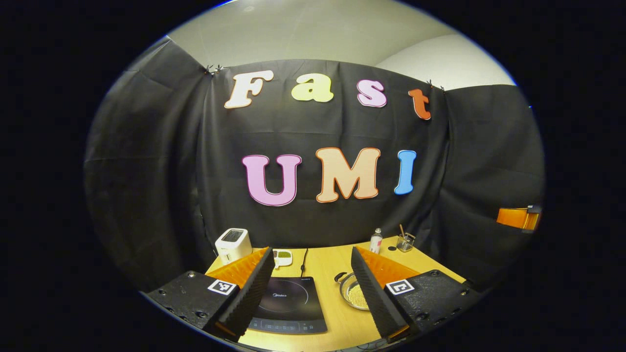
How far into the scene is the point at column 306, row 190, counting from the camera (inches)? 31.5 in
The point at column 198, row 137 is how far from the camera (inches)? 27.9 in
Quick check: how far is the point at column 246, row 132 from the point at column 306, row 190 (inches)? 18.8 in
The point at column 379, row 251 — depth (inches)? 29.2 in
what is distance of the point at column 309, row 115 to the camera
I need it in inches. 30.8 in
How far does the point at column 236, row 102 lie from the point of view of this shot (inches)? 28.2 in
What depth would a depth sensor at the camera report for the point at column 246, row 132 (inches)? 29.3 in
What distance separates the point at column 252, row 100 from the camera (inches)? 28.9 in
